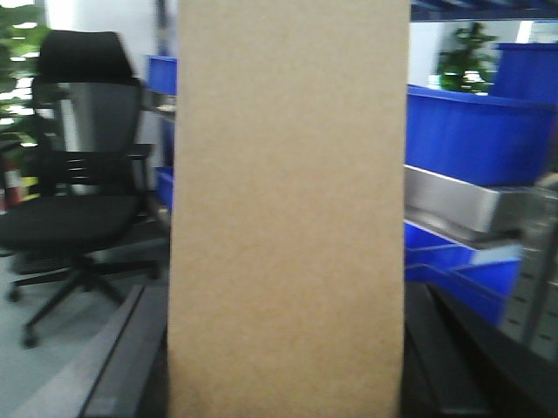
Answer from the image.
Where in the image can you see the cardboard box? (288, 174)
what depth is the surface at (384, 258) at
Answer in centimetres. Number only. 8.6
What's the camera depth reading for the surface at (428, 186) (centimetres)? Number only. 85.1
